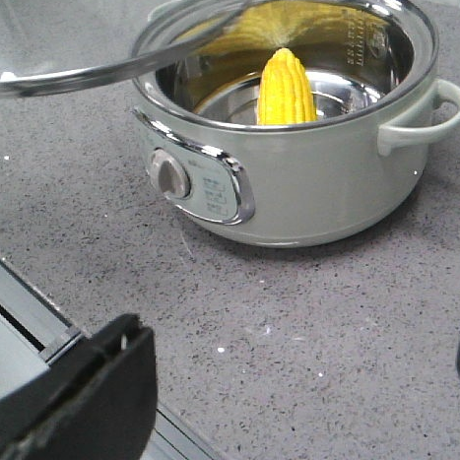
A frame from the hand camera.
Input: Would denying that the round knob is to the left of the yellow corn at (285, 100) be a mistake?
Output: Yes.
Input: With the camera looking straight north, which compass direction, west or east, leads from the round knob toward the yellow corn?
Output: East.
